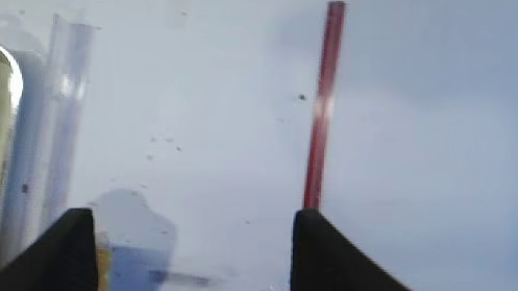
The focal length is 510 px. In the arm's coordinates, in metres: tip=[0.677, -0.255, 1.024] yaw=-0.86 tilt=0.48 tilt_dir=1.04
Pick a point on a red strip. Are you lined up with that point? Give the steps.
Red strip: pixel (336, 8)
Where the gripper would land: (244, 183)
Gap right in the image ≈ 0.058 m
Gap up in the image ≈ 0.114 m
Image right, in the arm's axes = (cos(yaw), sin(yaw)) = (cos(-0.86), sin(-0.86)) = (0.652, -0.758)
Image up, in the arm's axes = (-sin(yaw), cos(yaw)) = (0.758, 0.652)
Move = gap right * image right + gap up * image up = 0.058 * (0.652, -0.758) + 0.114 * (0.758, 0.652) = (0.124, 0.030) m
New position = tip + move = (0.677, -0.255) + (0.124, 0.030) = (0.801, -0.225) m
Distance to move = sqrt(0.124^2 + 0.030^2) = 0.128 m
Lined up (within 0.02 m)? 0.128 >= 0.02, so no
